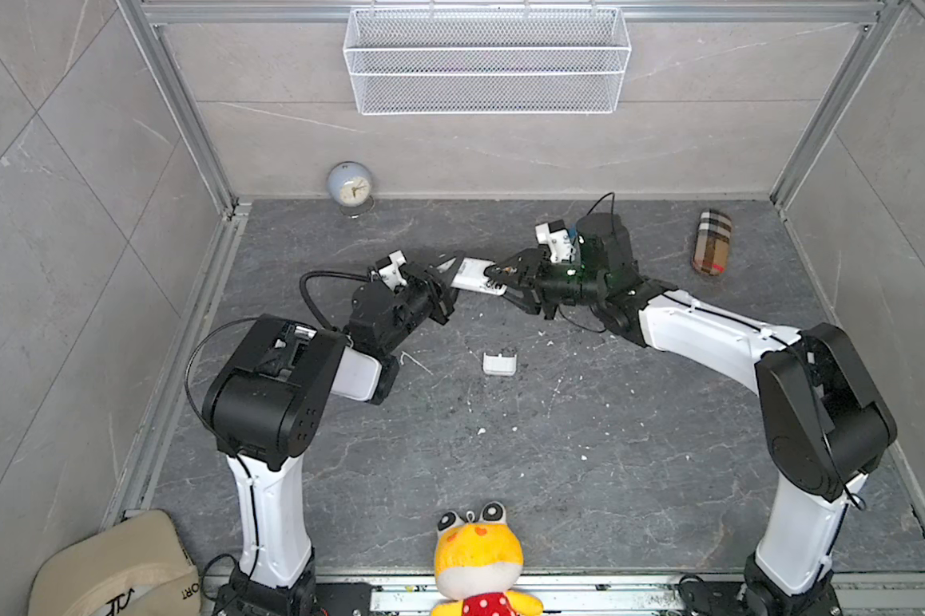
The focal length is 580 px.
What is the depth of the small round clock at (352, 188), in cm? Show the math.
Edges: (336, 163), (369, 213)
True size: about 12.0 cm
Size in pixels = sqrt((369 - 336)^2 + (213 - 163)^2) = 60 px
Depth = focal length * true size / size in pixels = 580 * 12.0 / 60 = 116.0 cm
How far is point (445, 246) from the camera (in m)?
1.15
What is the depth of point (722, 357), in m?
0.59
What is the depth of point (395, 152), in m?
1.18
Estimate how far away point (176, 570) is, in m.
0.76
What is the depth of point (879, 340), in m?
0.99
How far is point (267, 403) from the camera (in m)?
0.53
